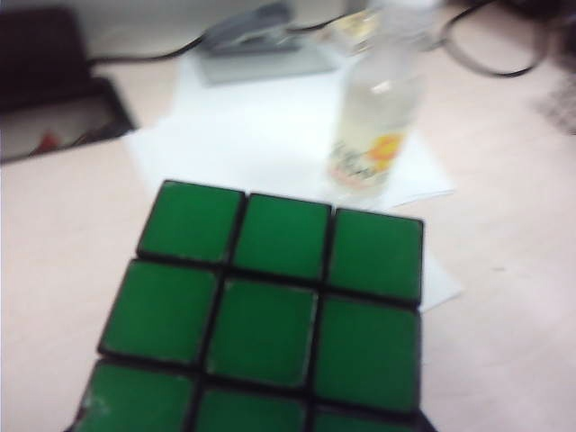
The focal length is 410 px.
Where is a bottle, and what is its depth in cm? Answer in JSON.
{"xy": [382, 94], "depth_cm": 31.0}
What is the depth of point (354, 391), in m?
0.07
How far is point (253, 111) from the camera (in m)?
0.49
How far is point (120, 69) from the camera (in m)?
0.51
